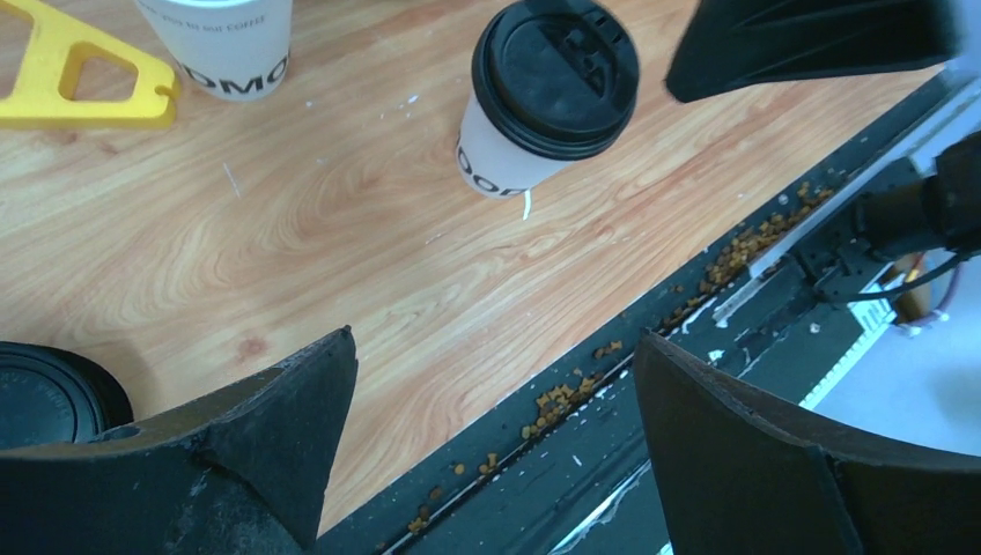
How much more must the gripper move forward for its fingers to be level with the black lid at <557, 66>? Measure in millimetres. Leave out the unit.
Answer:
161
left or right of the jaws: the white paper cup at <222, 35>
Answer:
left
Robot self-check: advance 100 millimetres in gripper direction; still short of the white paper cup at <222, 35>?
Answer:
Yes
Relative to the hand, does the black lid at <557, 66> fall on the left or right?
Answer:
right
